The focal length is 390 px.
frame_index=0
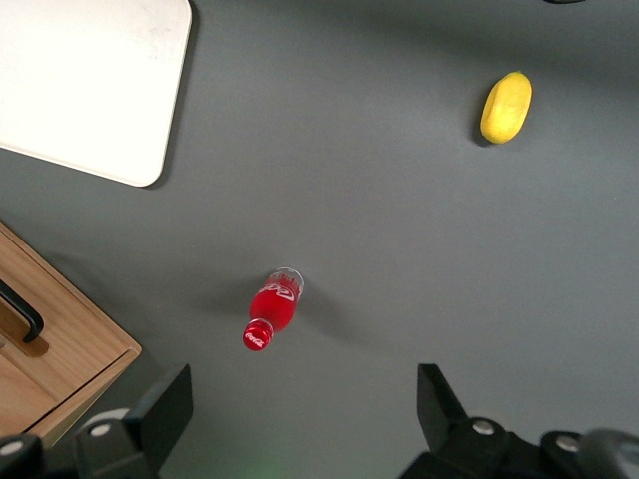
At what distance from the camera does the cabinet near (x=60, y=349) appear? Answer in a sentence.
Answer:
The camera is 49.3 cm from the cabinet near (x=60, y=349).
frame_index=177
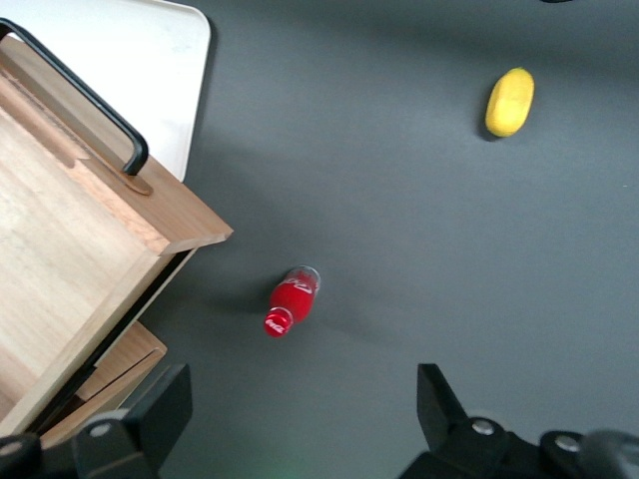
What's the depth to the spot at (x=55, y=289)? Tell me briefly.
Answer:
Approximately 40.1 cm.
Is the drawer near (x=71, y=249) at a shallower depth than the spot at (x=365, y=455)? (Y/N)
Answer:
Y
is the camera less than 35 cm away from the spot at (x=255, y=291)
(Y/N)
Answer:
N
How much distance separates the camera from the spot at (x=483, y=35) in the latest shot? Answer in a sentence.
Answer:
It's about 53.1 cm away.
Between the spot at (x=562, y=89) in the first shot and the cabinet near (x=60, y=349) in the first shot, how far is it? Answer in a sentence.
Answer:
That's roughly 74.8 cm.
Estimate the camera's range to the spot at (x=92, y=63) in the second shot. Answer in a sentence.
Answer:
The camera is 57.4 cm from the spot at (x=92, y=63) in the second shot.
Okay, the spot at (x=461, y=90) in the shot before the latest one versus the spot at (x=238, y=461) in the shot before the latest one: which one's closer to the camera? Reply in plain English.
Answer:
The spot at (x=461, y=90) in the shot before the latest one, I think.
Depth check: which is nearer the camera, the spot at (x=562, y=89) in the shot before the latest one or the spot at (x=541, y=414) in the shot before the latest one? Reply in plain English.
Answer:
The spot at (x=562, y=89) in the shot before the latest one, by the look of it.
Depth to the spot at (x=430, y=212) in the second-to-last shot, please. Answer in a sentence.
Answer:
The depth is 55.1 cm.
